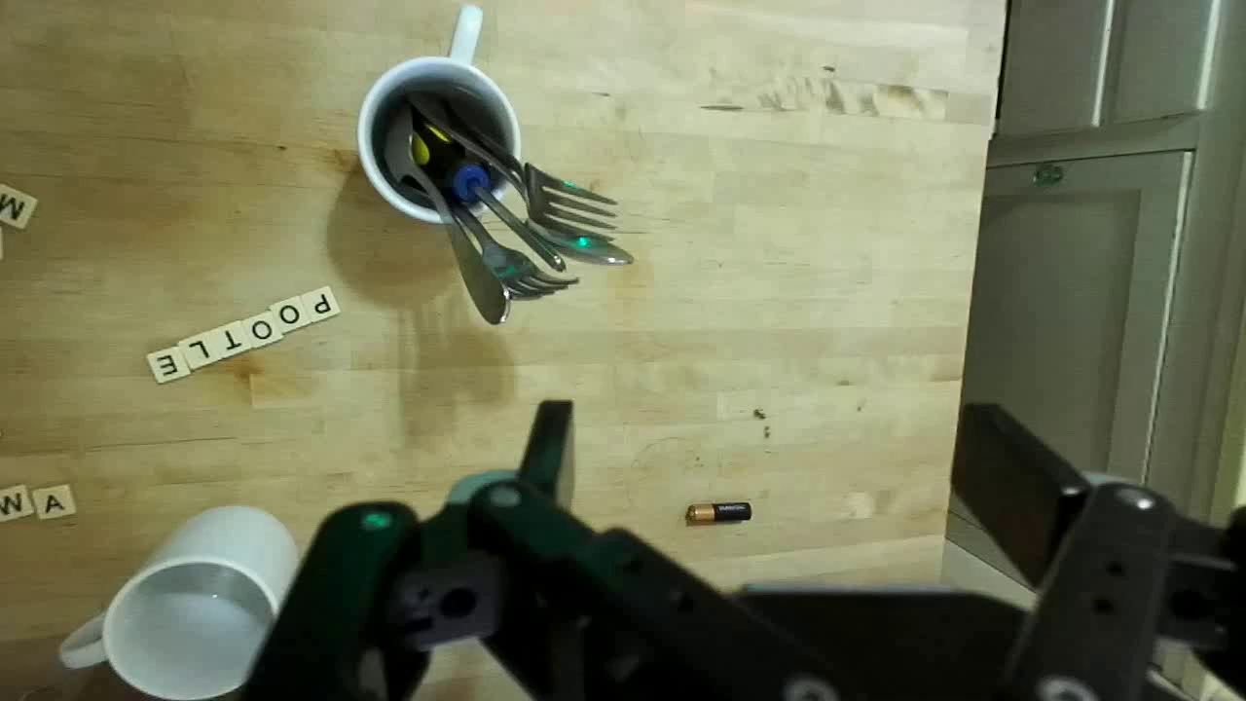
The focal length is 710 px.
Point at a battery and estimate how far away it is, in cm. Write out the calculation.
Position in the image: (719, 512)
Opposite edges: (684, 515), (751, 510)
Apparent size = sqrt((751 - 684)^2 + (515 - 510)^2) = 67 px
True size: about 5.4 cm
Distance = focal length * true size / apparent size = 710 * 5.4 / 67 = 57.2 cm
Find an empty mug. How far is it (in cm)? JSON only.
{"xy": [190, 622], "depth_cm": 42.7}
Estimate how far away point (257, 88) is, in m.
0.42
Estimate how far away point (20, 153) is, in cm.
39.7
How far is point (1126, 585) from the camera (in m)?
0.09
